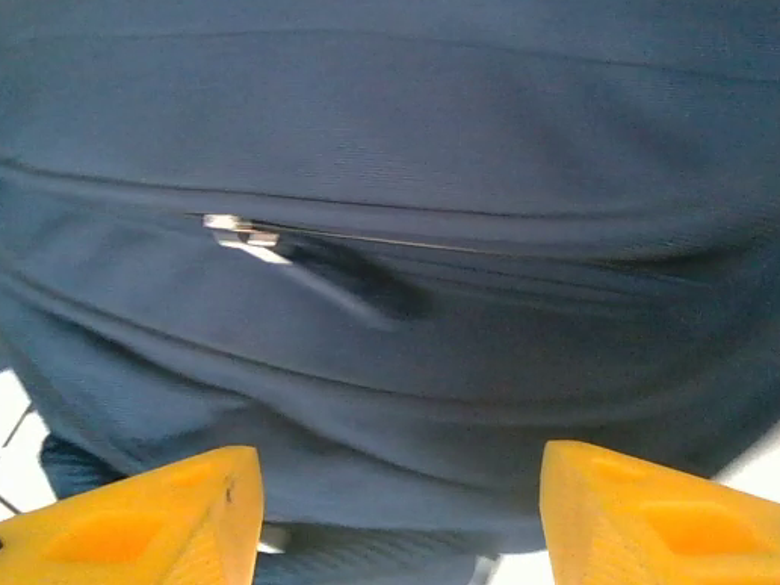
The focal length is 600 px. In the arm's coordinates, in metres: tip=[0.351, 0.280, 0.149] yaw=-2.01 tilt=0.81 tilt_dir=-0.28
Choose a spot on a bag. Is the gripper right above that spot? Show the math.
Bag: at (404, 114)
Where the gripper would land: (437, 470)
Offset right in the image ≈ 0.001 m
Offset up in the image ≈ 0.071 m
Image right, in the arm's axes = (cos(yaw), sin(yaw)) = (cos(-2.01), sin(-2.01)) = (-0.425, -0.905)
Image up, in the arm's axes = (-sin(yaw), cos(yaw)) = (0.905, -0.425)
Move = offset right · image right + offset up · image up = 0.001 · (-0.425, -0.905) + 0.071 · (0.905, -0.425) = (0.064, -0.031) m
Goal = tip + move = (0.351, 0.280) + (0.064, -0.031) = (0.415, 0.249) m
Distance to move = √(0.064² + (-0.031)²) = 0.071 m
Lined up (within 0.02 m)? 0.071 ≥ 0.02, so no
